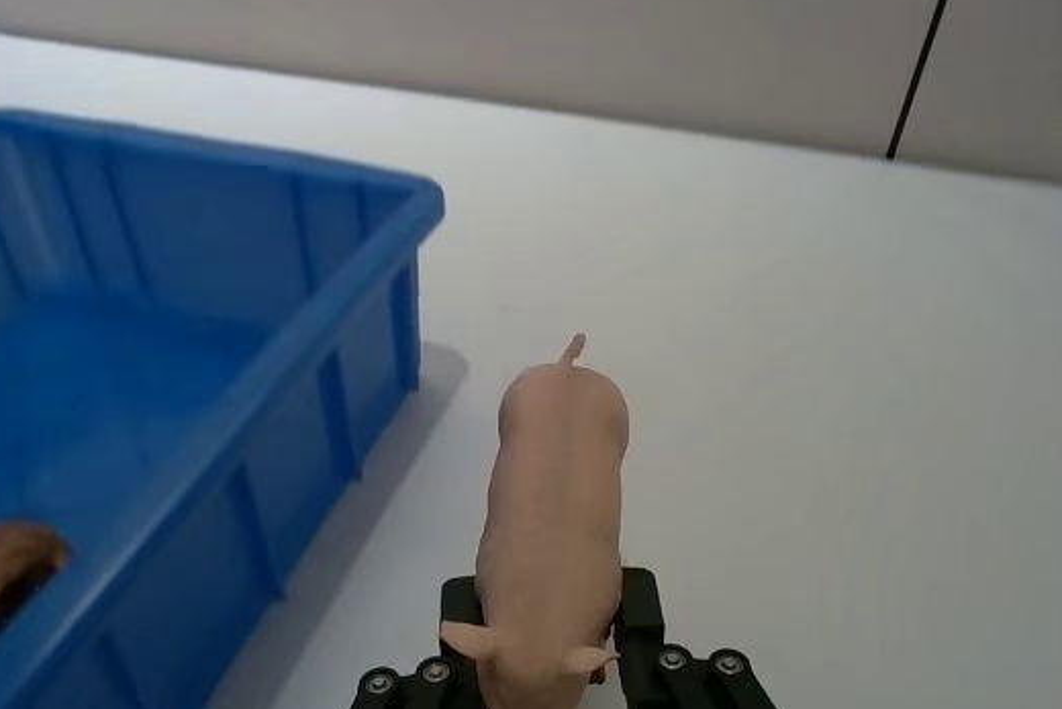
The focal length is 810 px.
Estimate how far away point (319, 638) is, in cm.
21.2
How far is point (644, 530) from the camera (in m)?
0.249
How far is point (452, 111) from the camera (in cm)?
49.7
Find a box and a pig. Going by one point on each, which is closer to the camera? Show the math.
Box: pixel (366, 201), depth ≈ 26.4 cm
Pig: pixel (554, 485), depth ≈ 16.8 cm
Compare the depths: 16.8 < 26.4
Closer: pig
